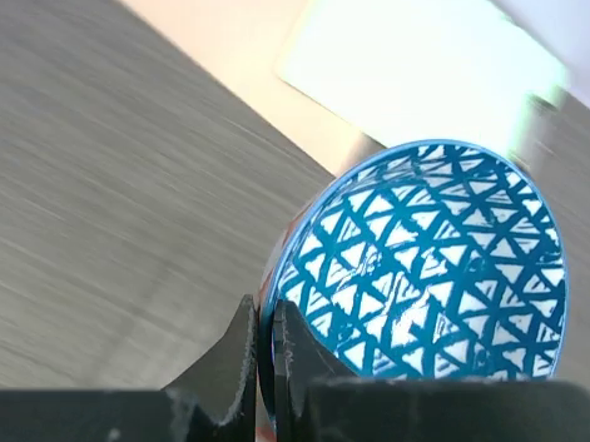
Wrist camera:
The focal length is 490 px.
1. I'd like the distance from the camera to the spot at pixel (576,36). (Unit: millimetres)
575 millimetres
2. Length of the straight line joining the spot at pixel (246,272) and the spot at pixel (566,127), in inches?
17.7 inches
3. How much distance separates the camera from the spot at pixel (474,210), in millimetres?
186 millimetres
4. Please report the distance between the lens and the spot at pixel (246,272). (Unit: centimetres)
43.8 centimetres
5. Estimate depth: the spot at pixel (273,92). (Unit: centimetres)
47.8 centimetres
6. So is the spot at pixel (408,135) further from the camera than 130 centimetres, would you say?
nope
